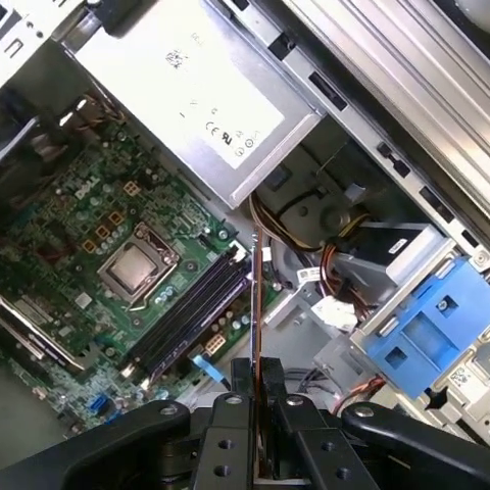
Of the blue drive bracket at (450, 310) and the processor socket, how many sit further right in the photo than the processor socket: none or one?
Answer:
one
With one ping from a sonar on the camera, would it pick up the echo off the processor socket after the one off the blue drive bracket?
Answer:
yes
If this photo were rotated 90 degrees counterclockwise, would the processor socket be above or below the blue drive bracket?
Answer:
below
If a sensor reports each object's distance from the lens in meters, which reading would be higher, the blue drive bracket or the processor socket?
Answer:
the processor socket
